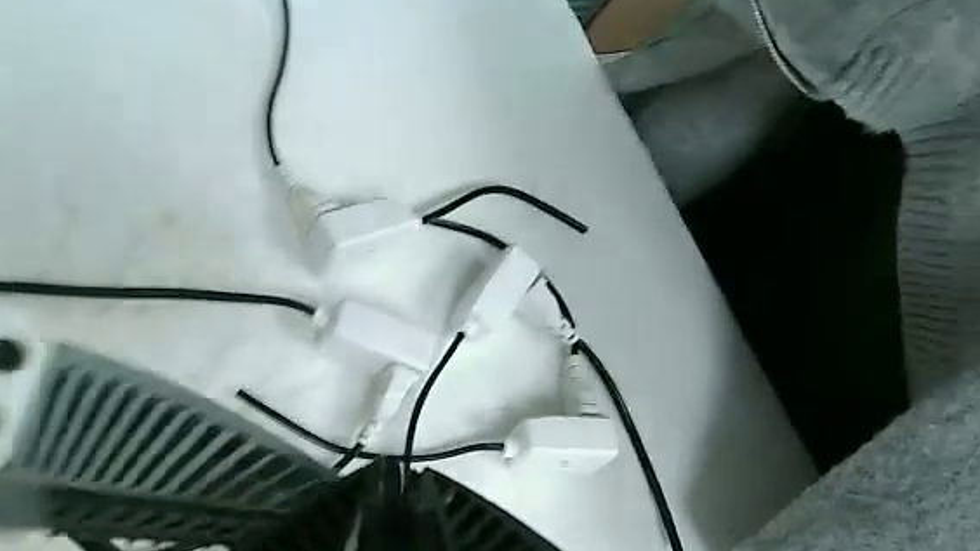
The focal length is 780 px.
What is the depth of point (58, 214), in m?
0.313
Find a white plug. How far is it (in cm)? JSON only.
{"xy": [492, 299], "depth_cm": 36.1}
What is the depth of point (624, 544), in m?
0.383
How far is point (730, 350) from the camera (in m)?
0.448
